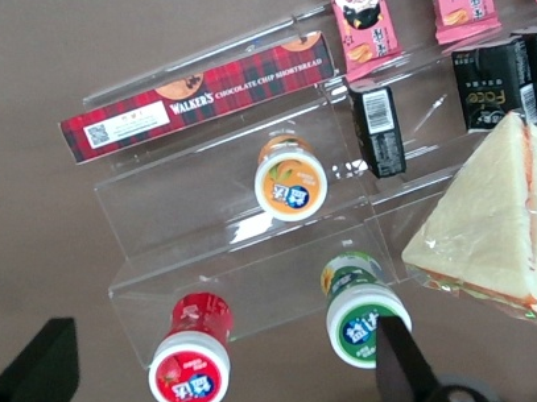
At which pixel can you see an orange-lidded cup, and how far away, in inches?
(290, 185), 15.1 inches
Is the green-lidded cup located at (359, 320) to your left, gripper-wise? True or false?
False.
Align with the sandwich located at (494, 226): left or right?
Right.
Is the red-lidded cup located at (190, 371) on the left or right of the gripper as seen in the photo?
Left.
